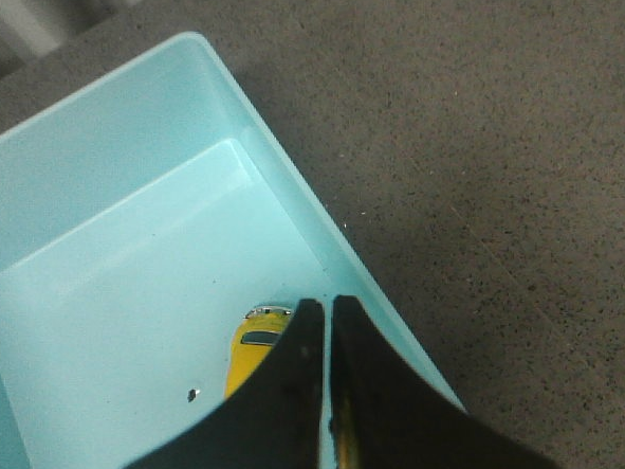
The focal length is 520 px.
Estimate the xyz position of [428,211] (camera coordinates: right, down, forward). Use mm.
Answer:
(81, -16, 359)

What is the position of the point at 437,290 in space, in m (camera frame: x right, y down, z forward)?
(0.081, 0.036, 0.338)

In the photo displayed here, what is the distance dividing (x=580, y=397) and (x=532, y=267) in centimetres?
8.0

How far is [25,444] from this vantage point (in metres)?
0.33

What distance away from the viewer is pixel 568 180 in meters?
0.35

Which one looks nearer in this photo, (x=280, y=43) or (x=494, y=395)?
(x=494, y=395)

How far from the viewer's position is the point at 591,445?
0.30 m

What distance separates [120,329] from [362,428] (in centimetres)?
31.7

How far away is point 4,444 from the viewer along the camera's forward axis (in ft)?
1.04

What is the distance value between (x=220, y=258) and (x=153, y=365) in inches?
3.11

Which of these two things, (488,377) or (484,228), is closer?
(488,377)

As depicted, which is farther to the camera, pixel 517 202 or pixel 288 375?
pixel 517 202

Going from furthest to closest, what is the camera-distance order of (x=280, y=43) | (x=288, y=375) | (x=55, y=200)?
1. (x=280, y=43)
2. (x=55, y=200)
3. (x=288, y=375)

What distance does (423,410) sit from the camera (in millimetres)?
69

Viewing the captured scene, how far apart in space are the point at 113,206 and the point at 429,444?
1.183 ft

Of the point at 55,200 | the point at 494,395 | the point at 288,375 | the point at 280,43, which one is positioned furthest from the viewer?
the point at 280,43

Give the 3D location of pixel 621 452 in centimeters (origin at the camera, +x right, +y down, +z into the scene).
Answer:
(17.2, 12.1, 29.5)

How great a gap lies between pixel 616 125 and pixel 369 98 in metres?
0.18

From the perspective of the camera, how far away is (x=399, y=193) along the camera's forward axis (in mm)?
367

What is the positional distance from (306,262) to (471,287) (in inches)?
4.28

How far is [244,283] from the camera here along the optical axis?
35.1 cm

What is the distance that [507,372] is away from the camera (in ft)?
1.04

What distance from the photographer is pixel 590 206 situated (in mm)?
347
